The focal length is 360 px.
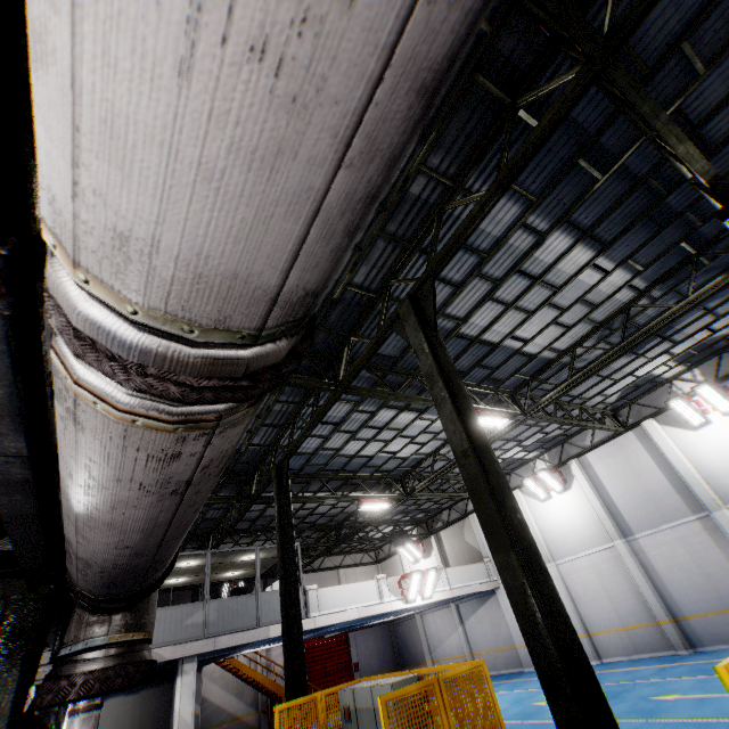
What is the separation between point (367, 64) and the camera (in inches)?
14.4

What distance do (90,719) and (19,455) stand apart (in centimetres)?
868

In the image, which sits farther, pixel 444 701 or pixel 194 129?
pixel 444 701

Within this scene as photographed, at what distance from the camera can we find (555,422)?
14.2 metres

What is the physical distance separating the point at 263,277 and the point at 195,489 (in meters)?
0.84

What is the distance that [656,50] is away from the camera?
581 centimetres

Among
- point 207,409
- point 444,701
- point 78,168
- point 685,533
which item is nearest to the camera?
point 78,168

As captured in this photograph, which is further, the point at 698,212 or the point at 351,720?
the point at 698,212

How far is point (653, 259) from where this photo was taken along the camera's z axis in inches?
382

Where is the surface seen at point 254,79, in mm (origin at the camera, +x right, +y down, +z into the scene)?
(-105, -272, 347)

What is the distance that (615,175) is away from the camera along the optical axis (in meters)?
7.46

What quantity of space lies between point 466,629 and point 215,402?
2850 cm

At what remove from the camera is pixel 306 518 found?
21.1 metres

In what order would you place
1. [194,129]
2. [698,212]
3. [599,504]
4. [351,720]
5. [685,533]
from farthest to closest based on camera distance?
[599,504], [685,533], [698,212], [351,720], [194,129]

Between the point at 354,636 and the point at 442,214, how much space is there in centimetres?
3050

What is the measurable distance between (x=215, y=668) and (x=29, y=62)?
29854 mm

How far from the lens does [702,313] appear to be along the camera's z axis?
12406 millimetres

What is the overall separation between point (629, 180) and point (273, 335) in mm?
9757

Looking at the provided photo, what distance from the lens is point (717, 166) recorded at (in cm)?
780

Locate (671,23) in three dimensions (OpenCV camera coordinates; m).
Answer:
(4.68, -5.20, 5.56)

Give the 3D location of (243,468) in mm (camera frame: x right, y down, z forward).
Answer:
(-4779, 4106, 14359)

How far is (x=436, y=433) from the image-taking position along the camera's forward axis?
15.4 m

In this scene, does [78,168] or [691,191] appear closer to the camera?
[78,168]
